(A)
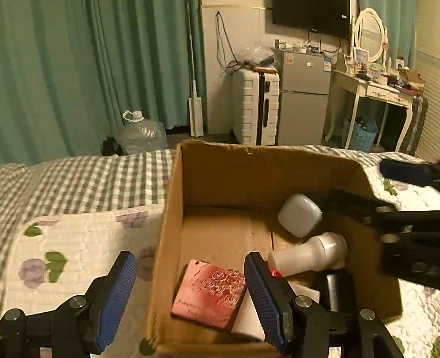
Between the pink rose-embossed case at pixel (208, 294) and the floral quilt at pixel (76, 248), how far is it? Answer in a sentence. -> The real-world distance between the floral quilt at pixel (76, 248) and the pink rose-embossed case at pixel (208, 294) is approximately 7.0 inches.
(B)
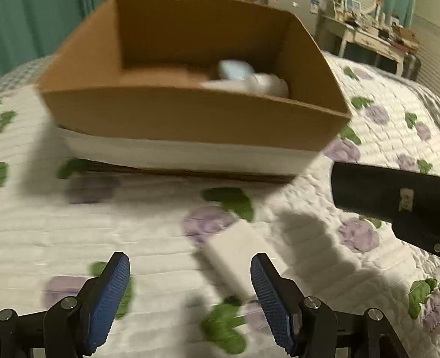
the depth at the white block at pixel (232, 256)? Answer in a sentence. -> Seen from the camera, the white block at pixel (232, 256) lies at a depth of 6.1 inches.
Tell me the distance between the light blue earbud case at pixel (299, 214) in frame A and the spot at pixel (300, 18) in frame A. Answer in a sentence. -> The light blue earbud case at pixel (299, 214) in frame A and the spot at pixel (300, 18) in frame A sit about 76.7 inches from each other.
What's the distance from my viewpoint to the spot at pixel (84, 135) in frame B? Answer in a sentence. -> Measured from the camera, the spot at pixel (84, 135) in frame B is 5.9 inches away.
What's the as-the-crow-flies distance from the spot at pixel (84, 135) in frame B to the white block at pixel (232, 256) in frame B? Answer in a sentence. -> Taking depth into account, the spot at pixel (84, 135) in frame B and the white block at pixel (232, 256) in frame B are 5.4 inches apart.
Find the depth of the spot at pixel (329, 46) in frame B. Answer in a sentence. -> The estimated depth of the spot at pixel (329, 46) in frame B from the camera is 65.5 inches.
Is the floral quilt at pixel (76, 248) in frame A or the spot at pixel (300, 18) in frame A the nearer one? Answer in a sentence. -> Between the floral quilt at pixel (76, 248) in frame A and the spot at pixel (300, 18) in frame A, the one that comes first in depth is the floral quilt at pixel (76, 248) in frame A.
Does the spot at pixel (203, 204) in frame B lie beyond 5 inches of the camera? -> Yes.
